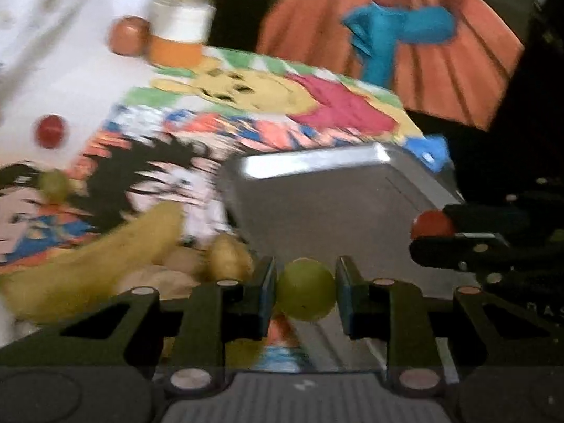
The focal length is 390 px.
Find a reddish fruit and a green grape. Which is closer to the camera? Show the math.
Reddish fruit: at (52, 126), depth ~ 28.9 cm
Green grape: at (305, 292), depth ~ 12.8 cm
Compare the depths: 12.8 < 28.9
Closer: green grape
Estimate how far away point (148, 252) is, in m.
0.202
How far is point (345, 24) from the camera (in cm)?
78.3
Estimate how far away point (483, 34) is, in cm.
78.5
